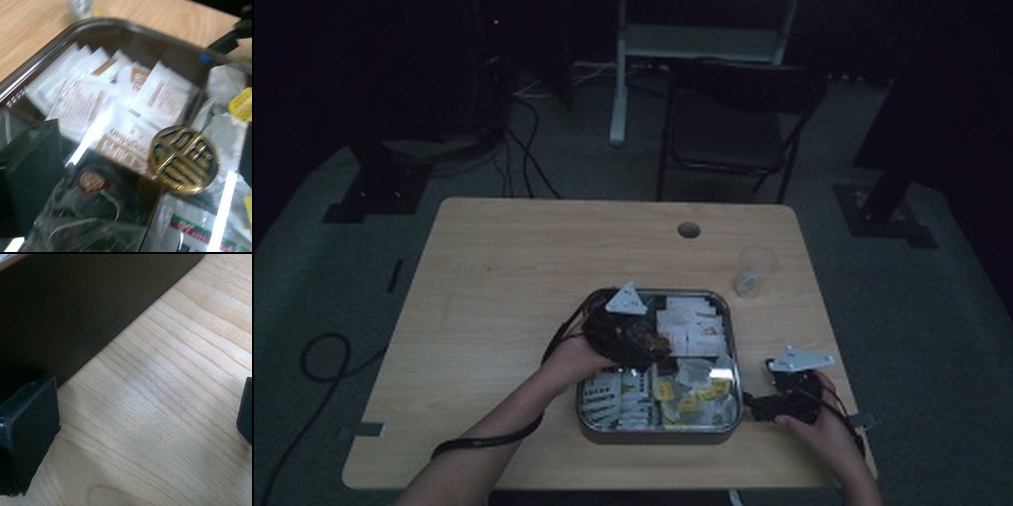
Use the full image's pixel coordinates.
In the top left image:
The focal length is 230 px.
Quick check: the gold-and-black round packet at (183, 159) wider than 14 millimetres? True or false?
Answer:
true
